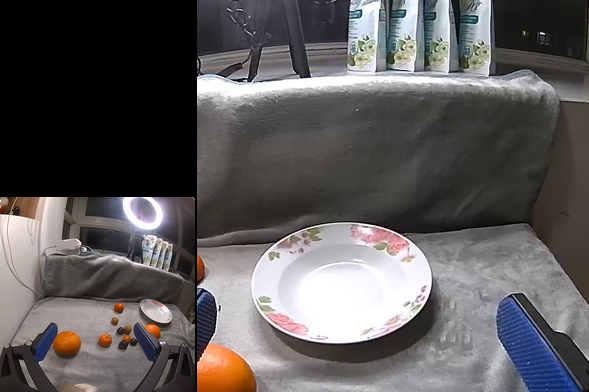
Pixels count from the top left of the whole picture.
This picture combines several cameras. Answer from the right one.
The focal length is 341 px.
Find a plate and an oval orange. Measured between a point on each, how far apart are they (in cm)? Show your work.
Plate: at (264, 290), depth: about 31.8 cm
Oval orange: at (220, 384), depth: about 19.8 cm
Gap in the image plane: about 3.9 cm
Depth gap = 31.8 - 19.8 = 12.0 cm
Distance = sqrt(gap in the image plane^2 + depth gap^2) = sqrt(3.9^2 + 12.0^2) = 12.6 cm
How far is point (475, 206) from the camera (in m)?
0.427
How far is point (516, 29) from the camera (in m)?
1.037
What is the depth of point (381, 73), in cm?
51.0
